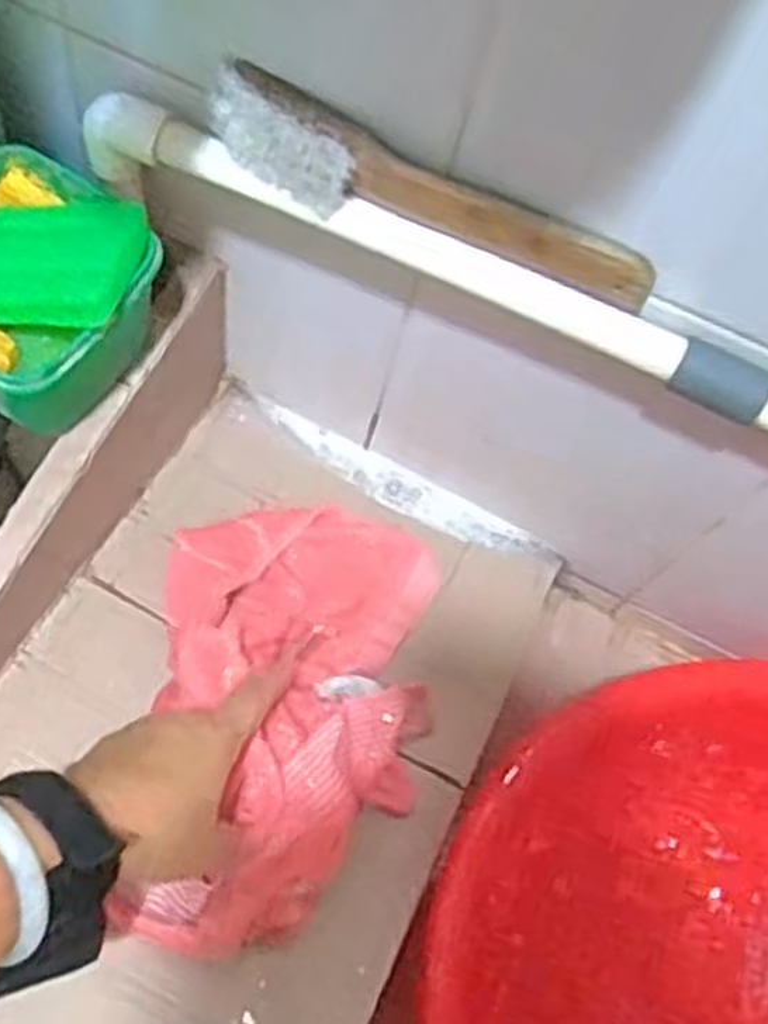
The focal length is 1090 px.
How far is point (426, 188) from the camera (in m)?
0.45
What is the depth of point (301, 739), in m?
0.56
